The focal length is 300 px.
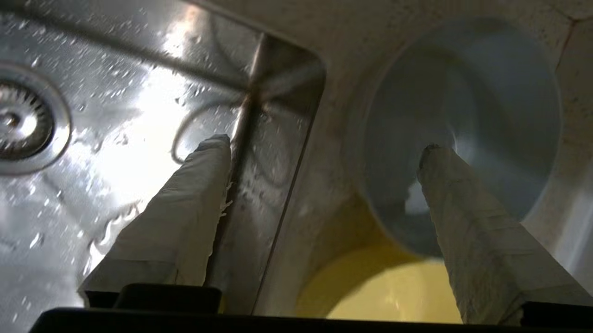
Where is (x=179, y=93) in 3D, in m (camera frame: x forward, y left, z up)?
(0.351, 0.139, 0.088)

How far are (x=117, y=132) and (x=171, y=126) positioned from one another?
0.060 meters

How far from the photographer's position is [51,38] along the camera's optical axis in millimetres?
309

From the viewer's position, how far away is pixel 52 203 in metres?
0.338

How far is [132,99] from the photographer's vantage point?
0.340m

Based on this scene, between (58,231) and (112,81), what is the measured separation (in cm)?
18.5

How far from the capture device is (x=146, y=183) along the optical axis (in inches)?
14.14

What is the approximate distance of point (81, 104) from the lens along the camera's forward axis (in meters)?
0.329

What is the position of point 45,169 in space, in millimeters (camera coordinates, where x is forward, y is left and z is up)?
(331, 283, -1)

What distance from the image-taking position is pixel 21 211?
33.2 cm

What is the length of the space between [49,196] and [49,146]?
0.057 metres

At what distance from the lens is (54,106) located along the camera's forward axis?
32.3 cm

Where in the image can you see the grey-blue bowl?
[486, 93]

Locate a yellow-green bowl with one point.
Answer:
(380,291)

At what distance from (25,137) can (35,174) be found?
0.042m

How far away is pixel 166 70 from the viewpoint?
0.343 meters
